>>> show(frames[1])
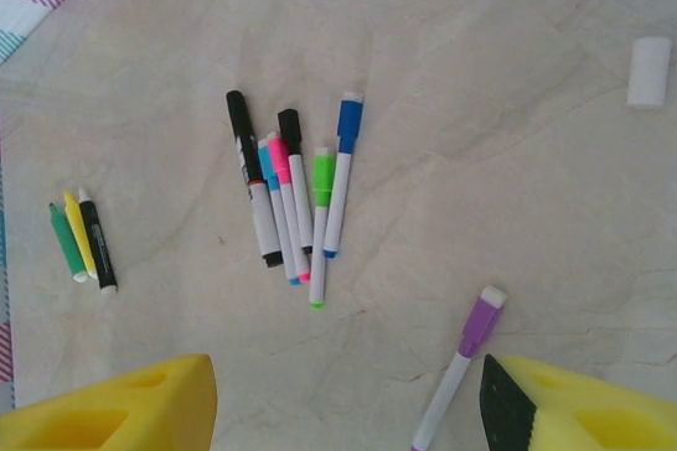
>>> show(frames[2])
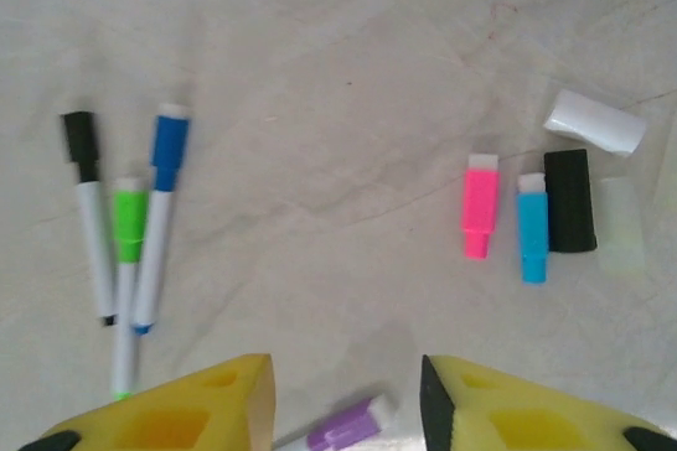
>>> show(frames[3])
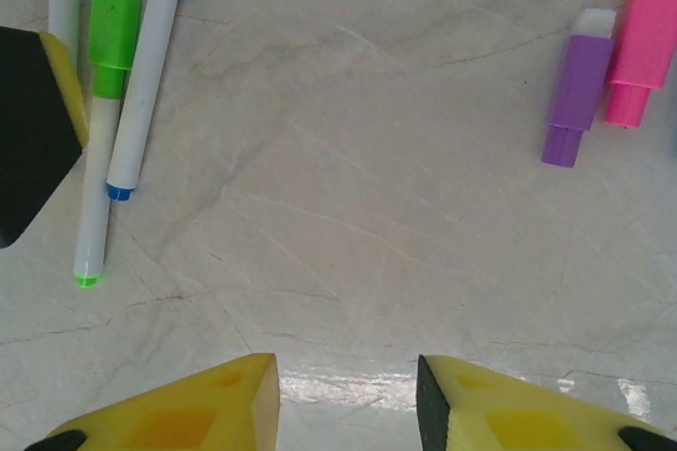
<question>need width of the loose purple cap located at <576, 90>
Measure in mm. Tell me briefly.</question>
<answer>For the loose purple cap located at <576, 90>, the width is 12 millimeters.</answer>
